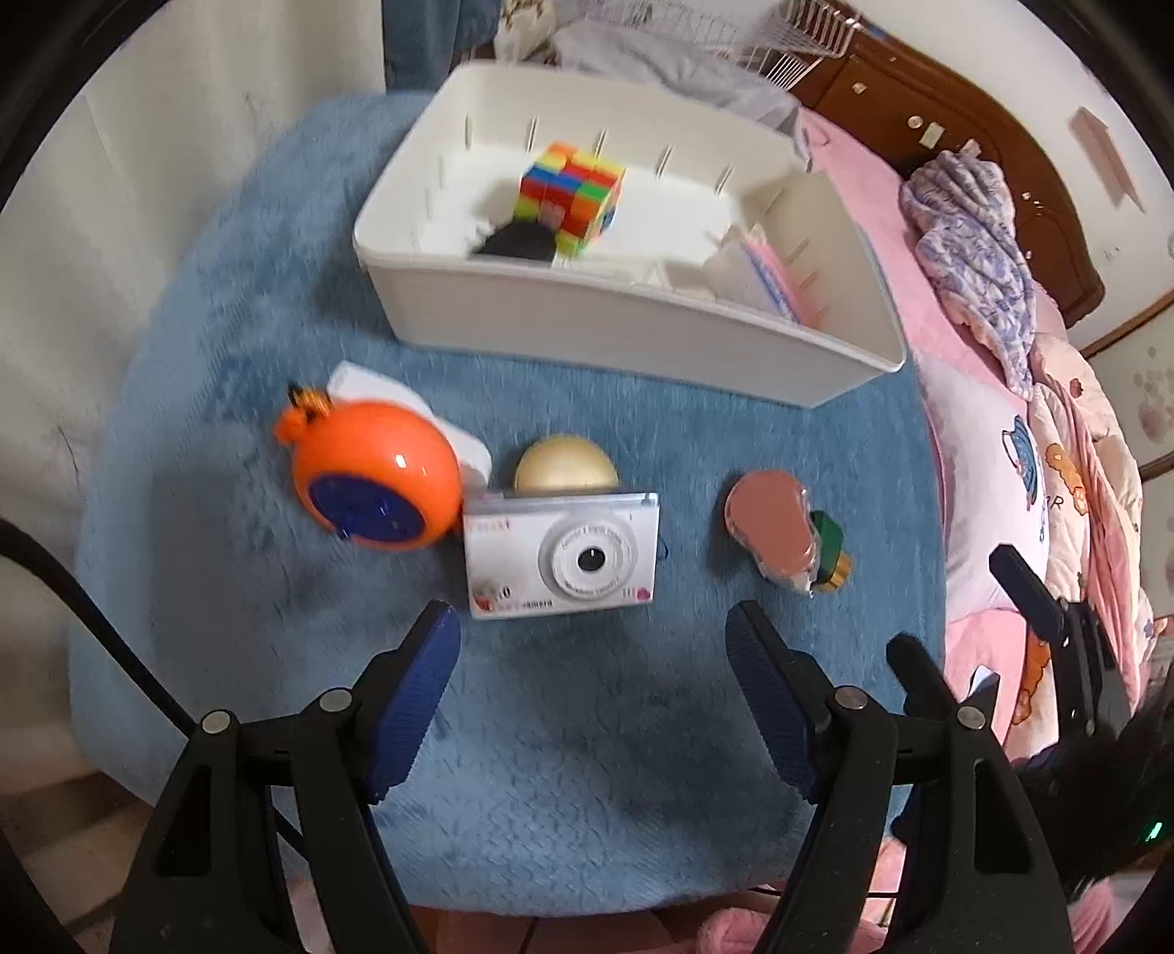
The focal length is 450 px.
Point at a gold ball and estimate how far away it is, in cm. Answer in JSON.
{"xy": [566, 469], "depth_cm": 21.8}
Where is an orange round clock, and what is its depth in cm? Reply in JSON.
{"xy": [372, 484], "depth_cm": 15.6}
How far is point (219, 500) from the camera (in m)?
0.19
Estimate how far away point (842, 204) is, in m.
0.26
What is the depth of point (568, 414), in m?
0.25
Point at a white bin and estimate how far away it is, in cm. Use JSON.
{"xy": [624, 346], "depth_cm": 23.1}
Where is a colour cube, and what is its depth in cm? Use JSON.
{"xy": [573, 191], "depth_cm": 23.1}
